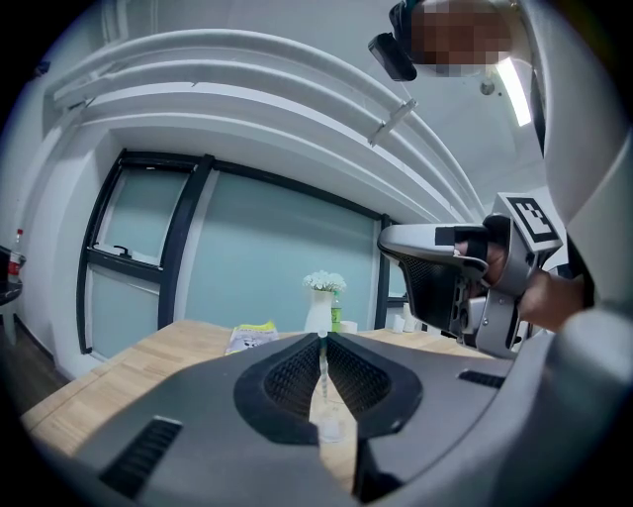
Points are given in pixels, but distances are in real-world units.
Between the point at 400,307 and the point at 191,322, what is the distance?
1.77m

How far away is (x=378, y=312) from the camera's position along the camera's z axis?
1.26 m

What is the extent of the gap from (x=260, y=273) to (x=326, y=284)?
2.291 ft

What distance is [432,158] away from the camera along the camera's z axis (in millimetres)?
881

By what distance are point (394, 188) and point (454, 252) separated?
1405 mm

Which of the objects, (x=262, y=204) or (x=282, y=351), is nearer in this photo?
(x=282, y=351)

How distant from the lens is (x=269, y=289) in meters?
0.99

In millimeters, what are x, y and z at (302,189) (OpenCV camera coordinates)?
(-126, -540, 1159)

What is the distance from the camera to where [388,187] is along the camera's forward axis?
117.1 centimetres

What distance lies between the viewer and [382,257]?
4.497 feet

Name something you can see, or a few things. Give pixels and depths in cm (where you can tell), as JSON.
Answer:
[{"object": "green bottle", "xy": [337, 315], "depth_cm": 52.4}, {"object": "yellow packet", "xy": [252, 338], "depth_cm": 45.9}, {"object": "straw", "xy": [322, 367]}, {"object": "cup", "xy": [328, 429]}]

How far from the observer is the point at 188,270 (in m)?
0.77

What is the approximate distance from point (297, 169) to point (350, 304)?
116.6 cm

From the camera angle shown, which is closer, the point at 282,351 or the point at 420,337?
the point at 282,351

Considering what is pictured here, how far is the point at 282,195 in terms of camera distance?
113.0 centimetres

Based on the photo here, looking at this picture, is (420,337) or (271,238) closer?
(420,337)

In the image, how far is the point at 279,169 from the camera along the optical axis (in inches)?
39.73

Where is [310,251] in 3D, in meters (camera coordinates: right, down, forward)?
(-0.058, -0.034, 1.160)
